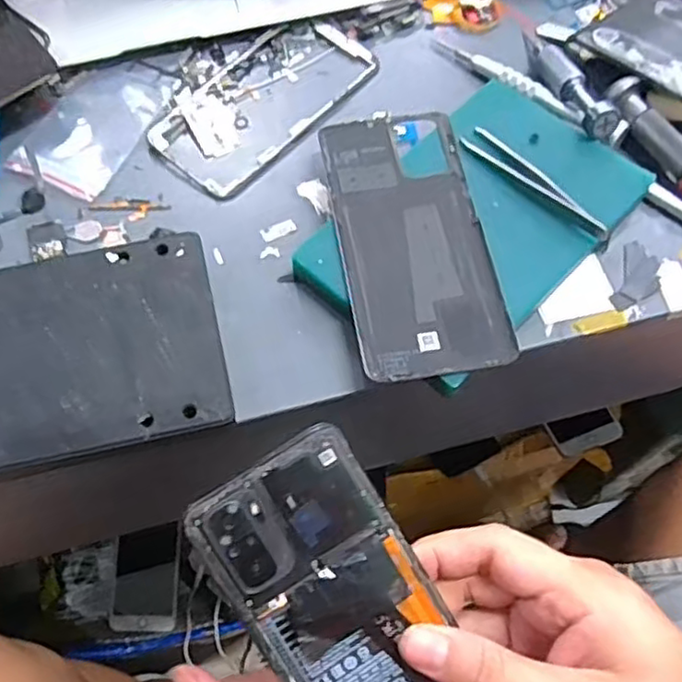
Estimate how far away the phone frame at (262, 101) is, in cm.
39.5
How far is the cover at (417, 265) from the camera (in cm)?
33.9
